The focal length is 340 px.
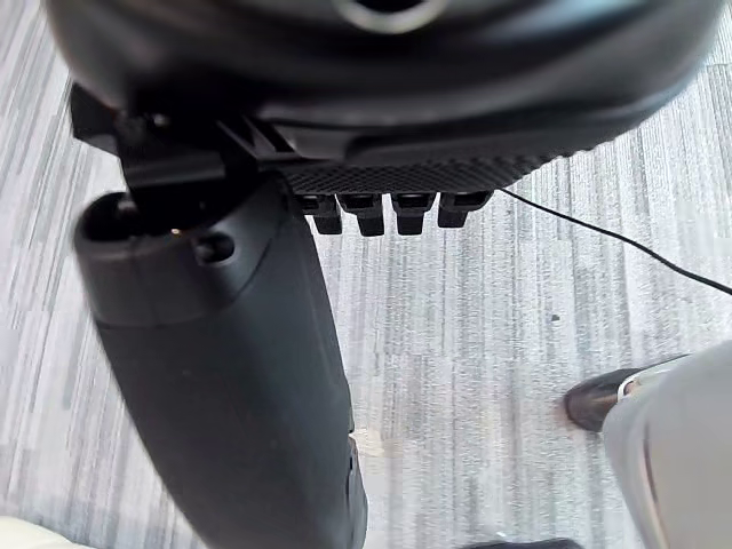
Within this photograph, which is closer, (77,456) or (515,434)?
(515,434)

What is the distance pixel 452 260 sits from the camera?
0.614 meters

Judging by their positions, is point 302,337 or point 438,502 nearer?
point 302,337

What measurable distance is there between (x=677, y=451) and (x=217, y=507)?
23.1 centimetres

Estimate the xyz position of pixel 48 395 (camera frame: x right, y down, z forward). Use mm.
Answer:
(-675, 239, 705)

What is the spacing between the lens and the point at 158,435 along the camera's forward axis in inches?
2.51

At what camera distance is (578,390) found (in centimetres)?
53.4

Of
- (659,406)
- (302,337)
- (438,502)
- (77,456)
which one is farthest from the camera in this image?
(77,456)

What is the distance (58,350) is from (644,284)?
3.720ft

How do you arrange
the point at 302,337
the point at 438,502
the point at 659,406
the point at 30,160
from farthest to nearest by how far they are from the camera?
the point at 30,160 > the point at 438,502 > the point at 659,406 > the point at 302,337

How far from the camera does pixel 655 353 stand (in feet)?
1.810

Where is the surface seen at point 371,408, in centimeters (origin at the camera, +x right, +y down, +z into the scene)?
(-0.5, 21.7, 57.9)

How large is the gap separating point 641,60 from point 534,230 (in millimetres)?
615

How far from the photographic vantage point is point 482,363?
0.576 m

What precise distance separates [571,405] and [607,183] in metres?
0.387

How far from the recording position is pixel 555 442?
543mm

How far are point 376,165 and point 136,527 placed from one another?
85.0 cm

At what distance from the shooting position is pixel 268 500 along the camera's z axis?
0.074 m

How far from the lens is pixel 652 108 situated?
0.055m

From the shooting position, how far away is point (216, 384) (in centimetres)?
5.7

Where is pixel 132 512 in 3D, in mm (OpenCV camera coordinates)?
(-446, 430, 629)

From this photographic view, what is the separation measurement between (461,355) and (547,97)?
56.7 cm

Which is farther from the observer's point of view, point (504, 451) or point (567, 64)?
point (504, 451)
